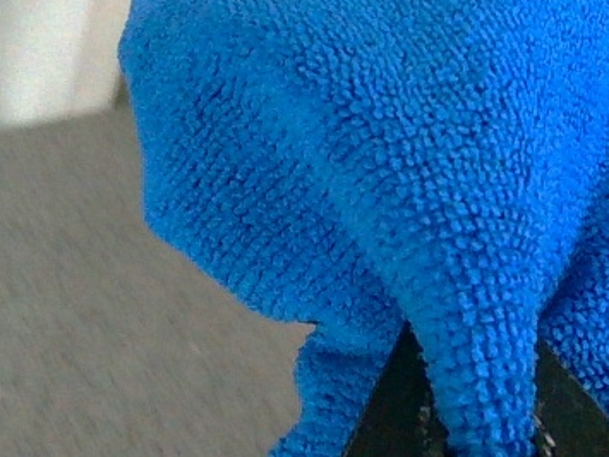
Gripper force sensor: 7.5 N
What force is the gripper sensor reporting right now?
7.5 N
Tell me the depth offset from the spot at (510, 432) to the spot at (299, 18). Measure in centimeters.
3.9 centimetres.
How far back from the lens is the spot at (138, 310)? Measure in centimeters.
43.9 centimetres.
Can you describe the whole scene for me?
A bright blue, fuzzy cloth takes up much of the view, bunched together toward the bottom, where something dark shows around it. Behind it is a blurry, plain grey-brown surface, with a pale area in the top left corner.
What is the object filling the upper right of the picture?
It is a bright blue cloth with a fuzzy, looped texture, like a terry towel.
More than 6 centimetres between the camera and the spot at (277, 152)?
Yes.
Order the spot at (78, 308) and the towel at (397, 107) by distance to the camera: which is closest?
The towel at (397, 107).
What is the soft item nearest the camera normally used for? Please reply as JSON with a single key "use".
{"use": "drying or wiping things"}
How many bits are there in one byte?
Eight bits
